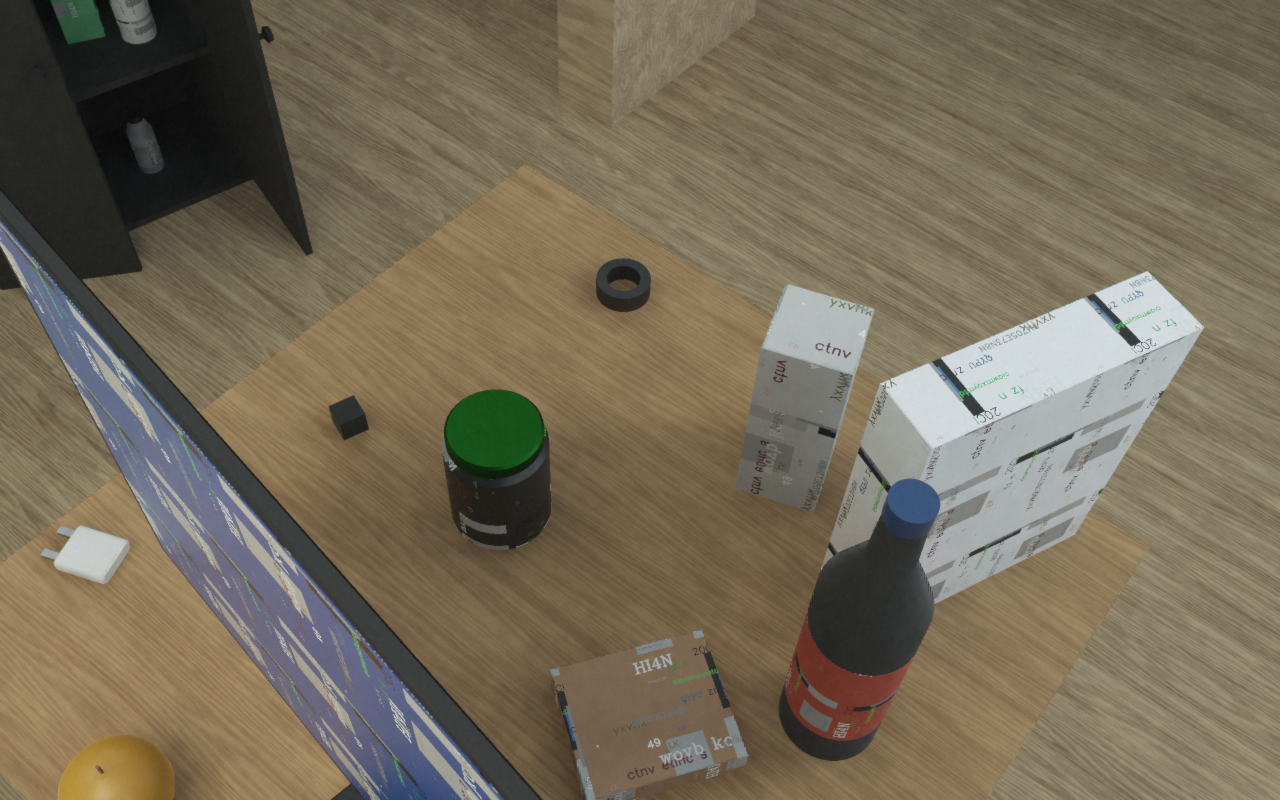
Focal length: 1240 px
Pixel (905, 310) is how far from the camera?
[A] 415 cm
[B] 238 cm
[B] 238 cm
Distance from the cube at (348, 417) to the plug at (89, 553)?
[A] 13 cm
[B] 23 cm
[B] 23 cm
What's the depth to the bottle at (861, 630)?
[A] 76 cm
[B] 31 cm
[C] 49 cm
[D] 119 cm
[A] 76 cm
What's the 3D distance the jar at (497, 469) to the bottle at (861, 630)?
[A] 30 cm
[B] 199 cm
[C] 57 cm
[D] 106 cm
[A] 30 cm
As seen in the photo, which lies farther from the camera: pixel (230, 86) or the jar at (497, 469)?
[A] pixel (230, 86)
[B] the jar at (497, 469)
[A] pixel (230, 86)
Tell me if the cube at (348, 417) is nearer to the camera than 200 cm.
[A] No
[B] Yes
[B] Yes
